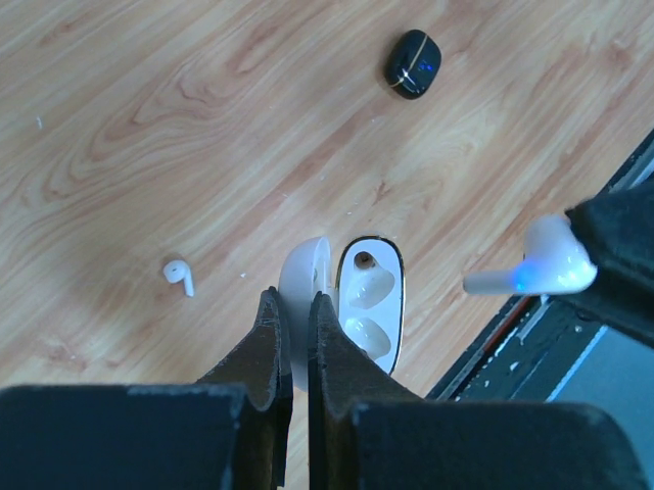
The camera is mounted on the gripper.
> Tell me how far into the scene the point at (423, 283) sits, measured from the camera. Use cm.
about 44.1 centimeters
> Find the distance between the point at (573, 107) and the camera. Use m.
about 0.505 meters
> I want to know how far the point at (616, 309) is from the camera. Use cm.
about 10.9 centimeters
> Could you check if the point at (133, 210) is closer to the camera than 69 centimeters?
yes
